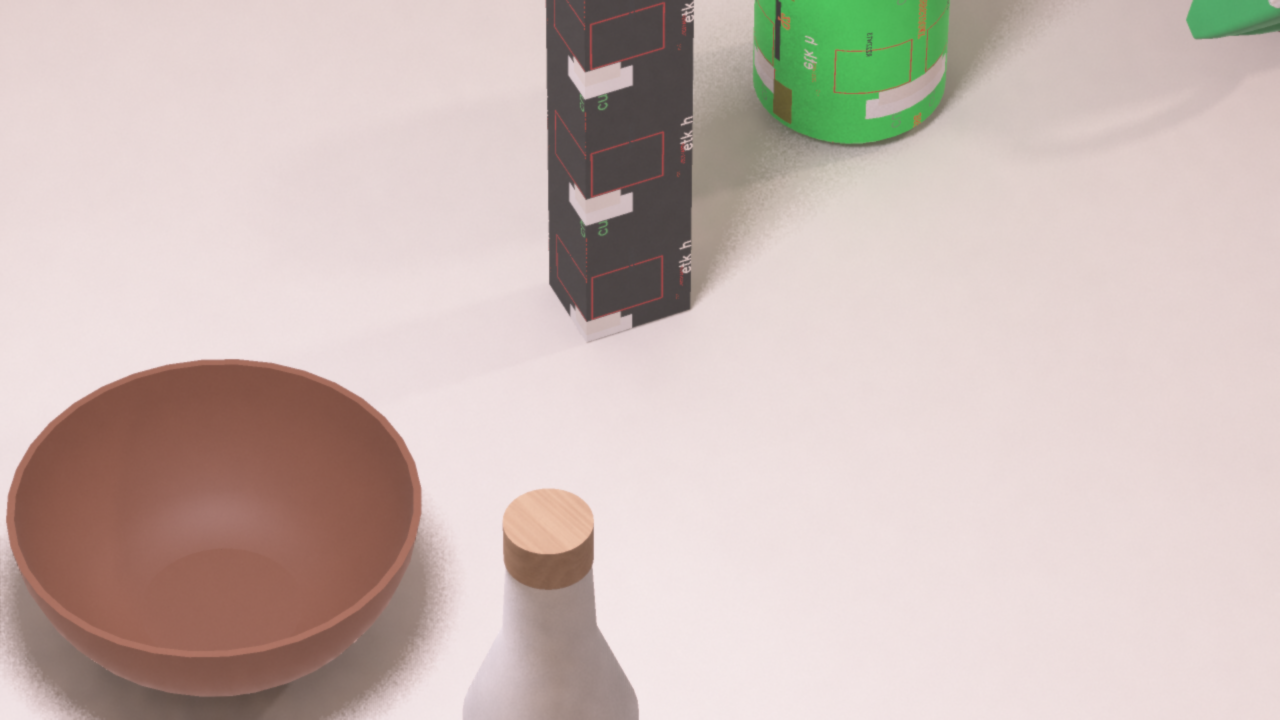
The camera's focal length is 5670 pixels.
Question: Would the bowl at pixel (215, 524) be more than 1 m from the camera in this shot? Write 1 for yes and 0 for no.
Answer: 1

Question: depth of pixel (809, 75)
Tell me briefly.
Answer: Roughly 2.31 m from the viewpoint.

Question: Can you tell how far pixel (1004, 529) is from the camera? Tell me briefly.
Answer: It's roughly 2.18 m from the lens.

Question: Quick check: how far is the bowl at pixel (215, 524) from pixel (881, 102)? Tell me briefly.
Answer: Best guess: 0.34 m.

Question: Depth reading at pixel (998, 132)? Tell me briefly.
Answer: Its depth is about 2.34 m.

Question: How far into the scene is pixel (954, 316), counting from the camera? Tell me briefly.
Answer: 2.26 m.

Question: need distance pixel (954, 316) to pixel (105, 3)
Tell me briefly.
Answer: Roughly 0.40 m.

